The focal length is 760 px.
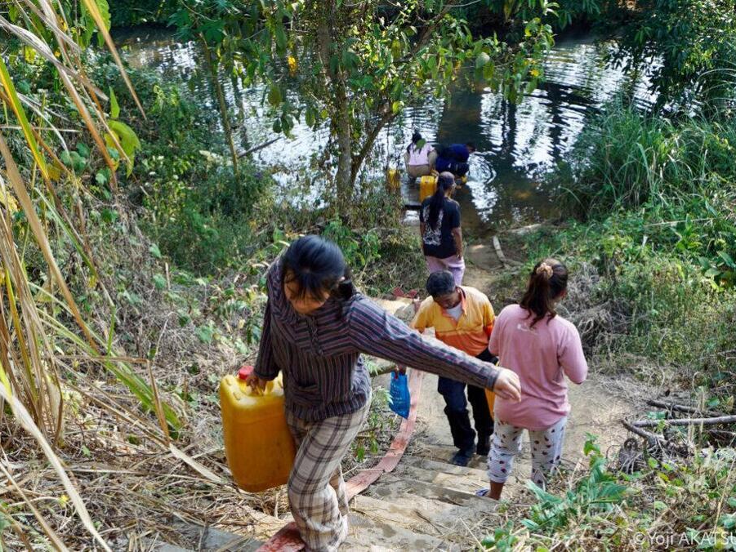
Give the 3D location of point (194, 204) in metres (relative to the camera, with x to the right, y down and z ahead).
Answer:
(-1.72, -0.71, 7.56)

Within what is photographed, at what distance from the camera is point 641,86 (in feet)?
46.5

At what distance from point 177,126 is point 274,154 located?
11.6 ft

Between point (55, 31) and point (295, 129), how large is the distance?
11.6 metres

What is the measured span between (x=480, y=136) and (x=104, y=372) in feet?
33.0

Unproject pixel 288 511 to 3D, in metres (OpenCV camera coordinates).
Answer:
(-0.36, 1.08, 3.50)

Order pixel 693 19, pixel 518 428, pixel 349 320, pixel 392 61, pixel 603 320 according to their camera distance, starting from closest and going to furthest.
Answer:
1. pixel 349 320
2. pixel 518 428
3. pixel 603 320
4. pixel 392 61
5. pixel 693 19

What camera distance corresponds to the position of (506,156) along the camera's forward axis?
12425 mm

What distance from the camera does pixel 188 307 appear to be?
5.24m

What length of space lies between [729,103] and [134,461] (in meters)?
8.59

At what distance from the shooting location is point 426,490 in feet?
14.0

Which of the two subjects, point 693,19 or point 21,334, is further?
point 693,19

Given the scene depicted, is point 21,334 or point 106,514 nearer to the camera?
point 21,334

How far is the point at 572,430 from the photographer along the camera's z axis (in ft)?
16.9

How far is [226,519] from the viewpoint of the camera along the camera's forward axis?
3124 millimetres

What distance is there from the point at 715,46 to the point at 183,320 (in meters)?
8.00

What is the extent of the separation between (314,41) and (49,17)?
20.9 ft

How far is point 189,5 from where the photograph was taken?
6419 millimetres

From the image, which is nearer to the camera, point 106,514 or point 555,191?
point 106,514

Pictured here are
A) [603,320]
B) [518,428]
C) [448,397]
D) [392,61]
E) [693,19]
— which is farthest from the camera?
[693,19]

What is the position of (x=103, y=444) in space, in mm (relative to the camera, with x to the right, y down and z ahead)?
(-1137, 724, 3277)

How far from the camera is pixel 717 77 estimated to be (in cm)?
974

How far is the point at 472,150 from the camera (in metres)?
10.2
